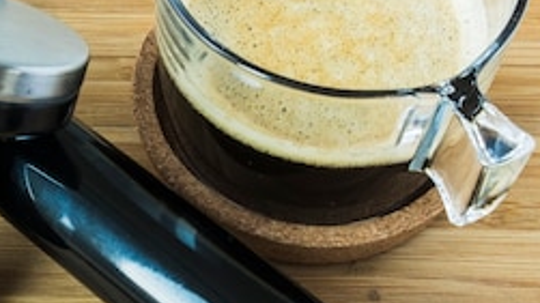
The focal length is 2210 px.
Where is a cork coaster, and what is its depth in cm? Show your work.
Pixel: (259, 224)
Edges: (136, 123), (379, 252)
Span in the image = sqrt((379 - 136)^2 + (252 - 123)^2) = 275 px
Real span ≈ 6.2 cm
Depth = focal length * real span / span in the image = 2210 * 6.2 / 275 = 49.8 cm
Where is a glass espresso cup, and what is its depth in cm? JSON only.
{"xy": [338, 20], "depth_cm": 49.1}
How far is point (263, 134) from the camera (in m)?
0.474
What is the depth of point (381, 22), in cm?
49.2
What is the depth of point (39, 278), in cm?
51.1
